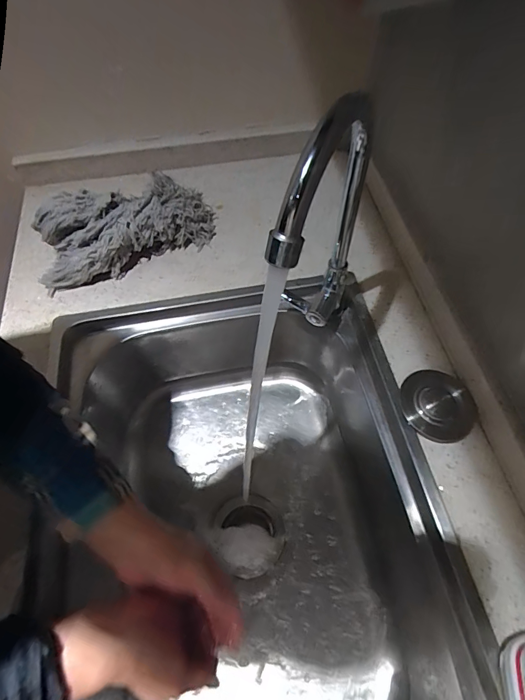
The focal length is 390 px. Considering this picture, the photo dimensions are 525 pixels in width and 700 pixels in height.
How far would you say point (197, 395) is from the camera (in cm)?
66.0

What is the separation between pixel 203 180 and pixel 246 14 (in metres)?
0.23

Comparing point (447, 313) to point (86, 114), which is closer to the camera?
point (447, 313)

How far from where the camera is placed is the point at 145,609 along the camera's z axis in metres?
0.34

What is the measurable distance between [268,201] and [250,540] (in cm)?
52.5

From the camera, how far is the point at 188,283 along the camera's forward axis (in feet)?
1.87

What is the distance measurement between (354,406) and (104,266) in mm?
445

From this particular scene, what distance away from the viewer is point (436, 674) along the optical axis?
15.76 inches

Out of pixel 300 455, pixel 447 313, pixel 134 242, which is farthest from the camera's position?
pixel 300 455

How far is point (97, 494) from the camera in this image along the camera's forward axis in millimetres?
342

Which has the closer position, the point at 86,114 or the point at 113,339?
the point at 113,339

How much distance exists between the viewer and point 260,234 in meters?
0.61

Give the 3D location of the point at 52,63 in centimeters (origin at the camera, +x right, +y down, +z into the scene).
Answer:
(-32.9, -44.8, 61.4)

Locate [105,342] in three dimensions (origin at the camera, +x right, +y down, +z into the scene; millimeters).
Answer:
(-212, -10, 531)

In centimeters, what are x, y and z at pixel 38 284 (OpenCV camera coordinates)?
(-32.3, -9.4, 56.6)

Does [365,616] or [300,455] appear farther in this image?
[300,455]

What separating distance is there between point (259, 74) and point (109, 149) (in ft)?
0.90

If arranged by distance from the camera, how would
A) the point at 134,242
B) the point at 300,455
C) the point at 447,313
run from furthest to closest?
the point at 300,455 > the point at 134,242 > the point at 447,313

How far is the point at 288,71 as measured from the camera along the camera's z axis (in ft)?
1.92

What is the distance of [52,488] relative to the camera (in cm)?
33.2

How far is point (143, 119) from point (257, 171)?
20.4cm

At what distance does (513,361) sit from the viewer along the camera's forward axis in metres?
0.41

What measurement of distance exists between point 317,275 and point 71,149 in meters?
0.47
